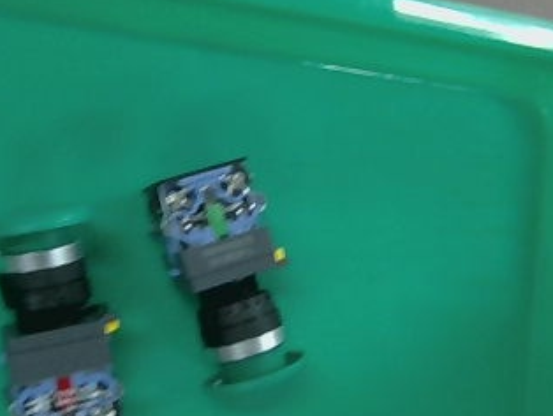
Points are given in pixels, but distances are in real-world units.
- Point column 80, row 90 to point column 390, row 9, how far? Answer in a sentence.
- Between point column 80, row 90 and point column 390, row 9, the distance is 11.2cm.
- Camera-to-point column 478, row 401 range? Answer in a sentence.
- The camera is separated from point column 478, row 401 by 33.6cm.
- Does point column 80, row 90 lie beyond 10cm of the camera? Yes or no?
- yes
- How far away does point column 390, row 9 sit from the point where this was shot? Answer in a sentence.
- The camera's distance to point column 390, row 9 comes out to 28.8cm.
